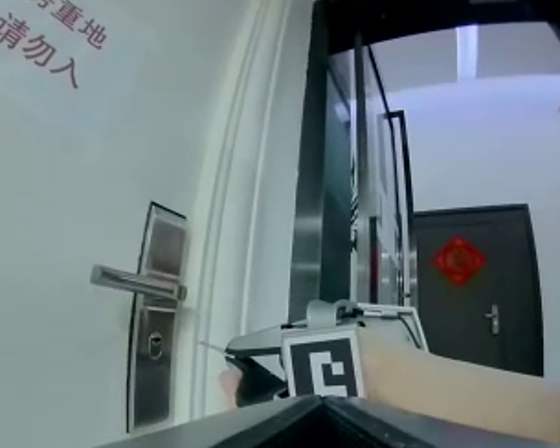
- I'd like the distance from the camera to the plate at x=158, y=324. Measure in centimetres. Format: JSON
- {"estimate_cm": 37.6}
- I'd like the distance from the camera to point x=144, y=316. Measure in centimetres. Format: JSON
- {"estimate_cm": 36.1}
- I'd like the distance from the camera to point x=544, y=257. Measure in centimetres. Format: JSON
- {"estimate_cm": 220.9}
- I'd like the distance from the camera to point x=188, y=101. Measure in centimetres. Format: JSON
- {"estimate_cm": 49.5}
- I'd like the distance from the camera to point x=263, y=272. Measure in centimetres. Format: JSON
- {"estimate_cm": 58.7}
